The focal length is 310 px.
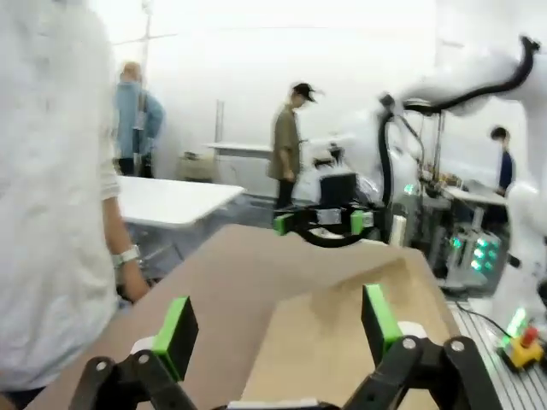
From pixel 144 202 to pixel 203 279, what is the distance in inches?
24.31

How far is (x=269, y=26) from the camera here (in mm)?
3539

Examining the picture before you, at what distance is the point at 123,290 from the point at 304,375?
1.483ft

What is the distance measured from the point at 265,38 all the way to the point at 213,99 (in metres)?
1.095

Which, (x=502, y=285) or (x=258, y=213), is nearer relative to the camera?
(x=502, y=285)

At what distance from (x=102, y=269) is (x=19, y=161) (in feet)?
0.826

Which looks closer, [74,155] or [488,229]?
[74,155]

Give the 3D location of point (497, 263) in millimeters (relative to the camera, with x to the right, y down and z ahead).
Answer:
(2046, 497, 2304)

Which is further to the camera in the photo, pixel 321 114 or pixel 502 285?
pixel 321 114

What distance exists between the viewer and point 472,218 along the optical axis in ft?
6.990

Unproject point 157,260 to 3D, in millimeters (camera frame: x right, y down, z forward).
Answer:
(-909, 402, 2282)

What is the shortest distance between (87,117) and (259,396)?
1.467ft

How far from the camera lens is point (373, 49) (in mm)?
3339

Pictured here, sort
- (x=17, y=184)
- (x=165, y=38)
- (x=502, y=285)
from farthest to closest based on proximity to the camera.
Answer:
(x=165, y=38)
(x=502, y=285)
(x=17, y=184)

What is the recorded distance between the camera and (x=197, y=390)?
0.342 metres

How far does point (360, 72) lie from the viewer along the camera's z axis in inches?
136.78

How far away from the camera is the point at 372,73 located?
3.441 metres

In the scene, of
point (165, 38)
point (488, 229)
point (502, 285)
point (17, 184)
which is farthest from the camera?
point (165, 38)

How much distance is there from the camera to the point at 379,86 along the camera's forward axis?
11.391 ft

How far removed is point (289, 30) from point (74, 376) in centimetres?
408.4

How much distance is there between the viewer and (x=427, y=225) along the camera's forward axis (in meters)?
2.288

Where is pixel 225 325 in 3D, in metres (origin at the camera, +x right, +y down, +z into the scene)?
(-0.081, 0.191, 0.481)

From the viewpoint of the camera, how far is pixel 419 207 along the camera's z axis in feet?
7.007
